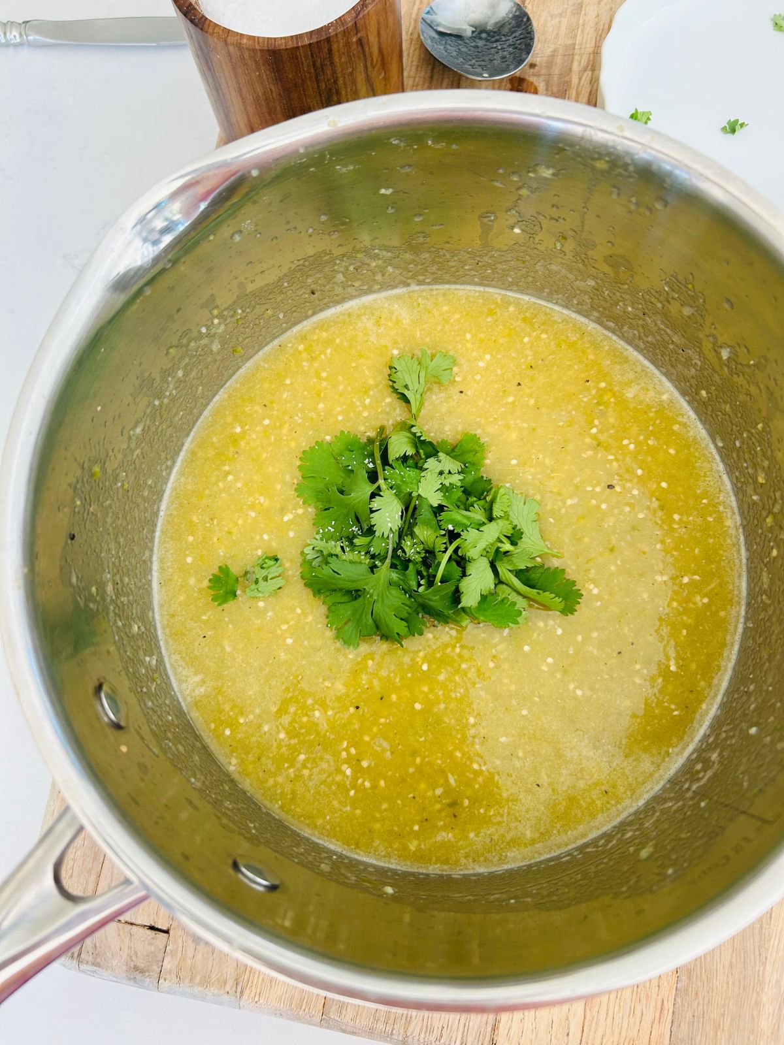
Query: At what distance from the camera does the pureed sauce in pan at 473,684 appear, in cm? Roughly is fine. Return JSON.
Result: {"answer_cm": 37}
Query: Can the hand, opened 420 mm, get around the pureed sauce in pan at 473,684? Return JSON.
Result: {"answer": true}
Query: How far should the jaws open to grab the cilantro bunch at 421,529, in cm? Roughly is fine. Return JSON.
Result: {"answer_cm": 8}
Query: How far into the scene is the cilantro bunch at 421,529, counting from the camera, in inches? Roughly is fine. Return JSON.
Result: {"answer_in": 14}
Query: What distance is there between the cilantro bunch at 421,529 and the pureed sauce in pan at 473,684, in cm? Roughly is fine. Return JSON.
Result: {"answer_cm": 5}
